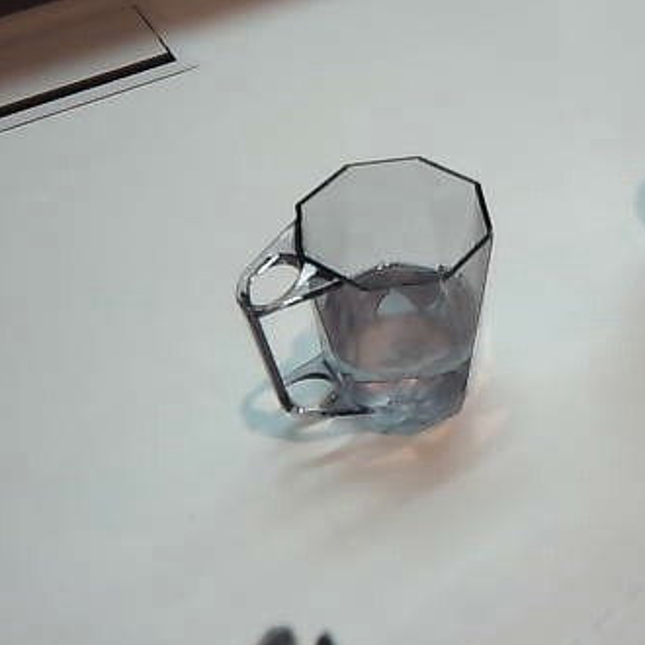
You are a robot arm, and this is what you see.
Planning a pinch grasp on the mug at pixel (386, 243): how wide is it? Use centimeters. Tell me briefly.

Just about 9.3 cm.

camera to the mug at pixel (386, 243) distance pls
Use centimeters. Tell me briefly.

About 40.3 cm.

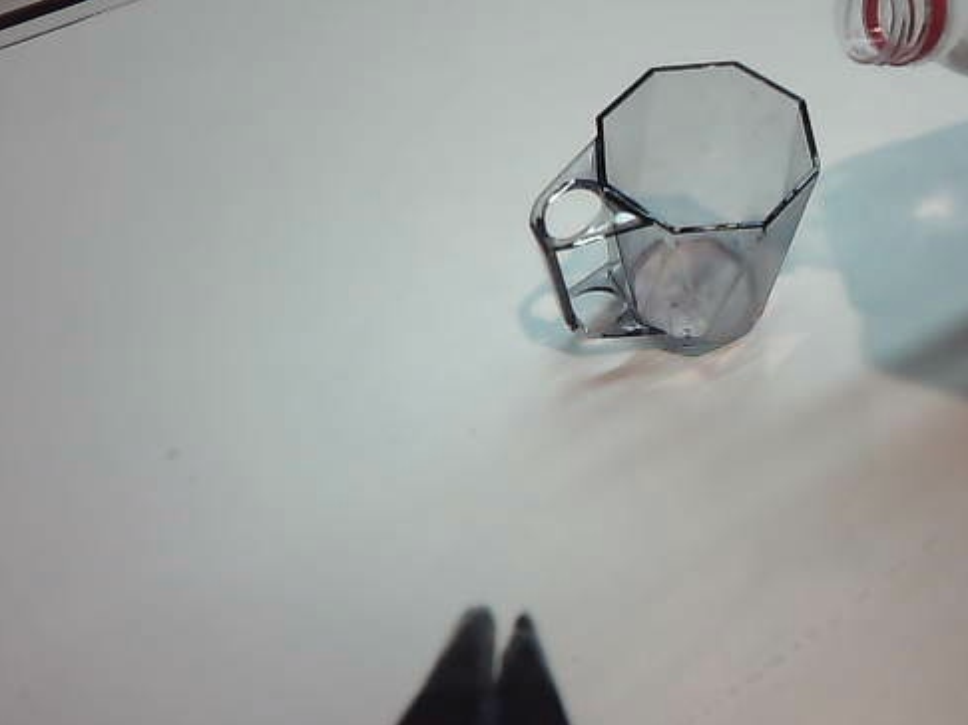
camera to the mug at pixel (702, 160) distance pls
Use centimeters. Tell me briefly.

About 37.9 cm.

